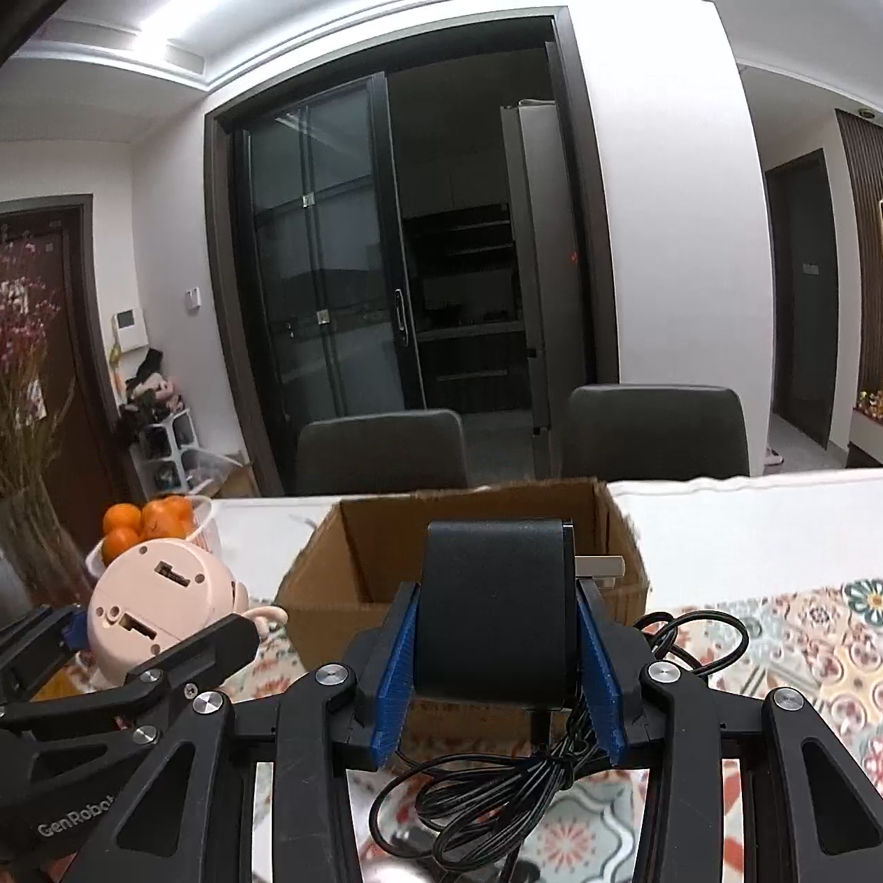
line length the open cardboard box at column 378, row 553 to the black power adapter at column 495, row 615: 303 mm.
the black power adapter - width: 40 mm.
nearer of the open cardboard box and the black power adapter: The black power adapter.
